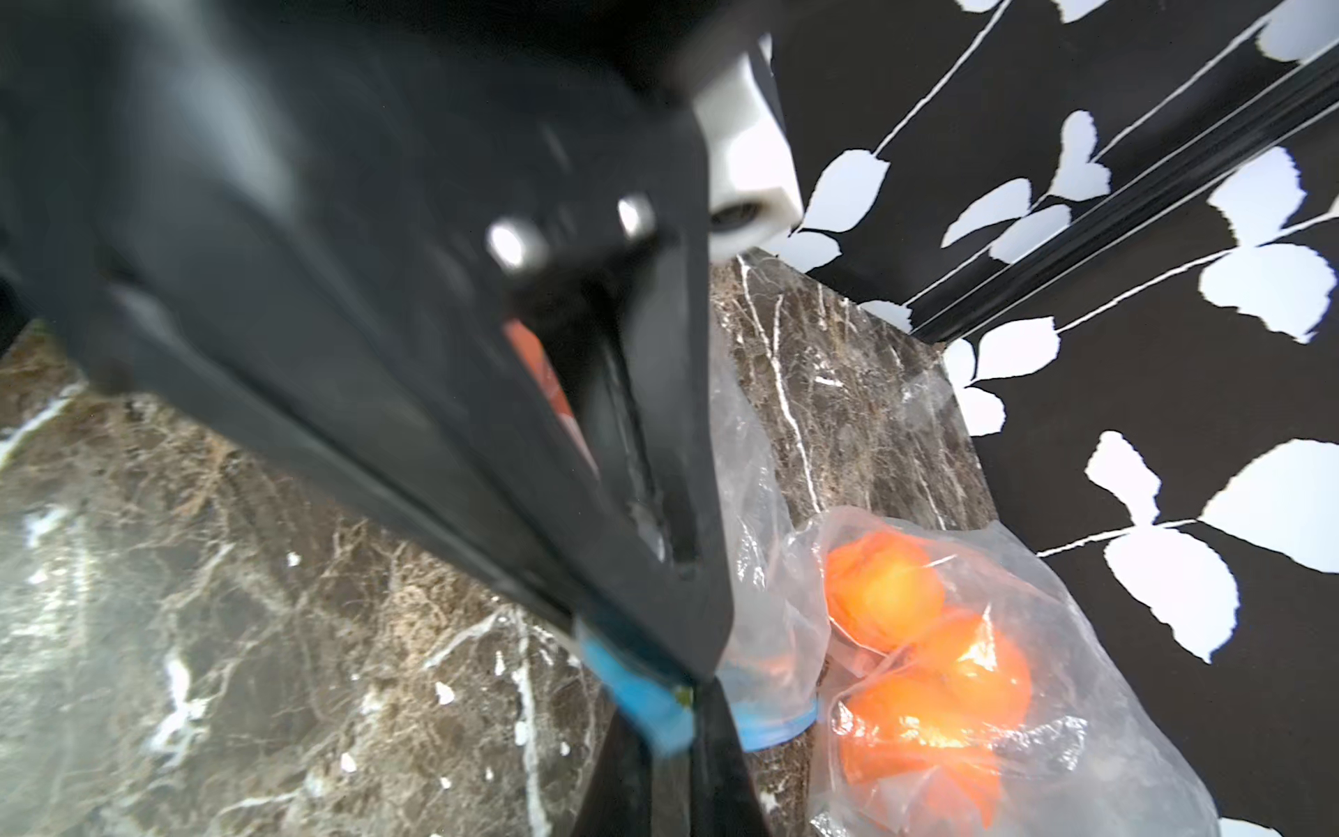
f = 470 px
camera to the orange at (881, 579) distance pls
0.280 m

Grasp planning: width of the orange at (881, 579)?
0.068 m

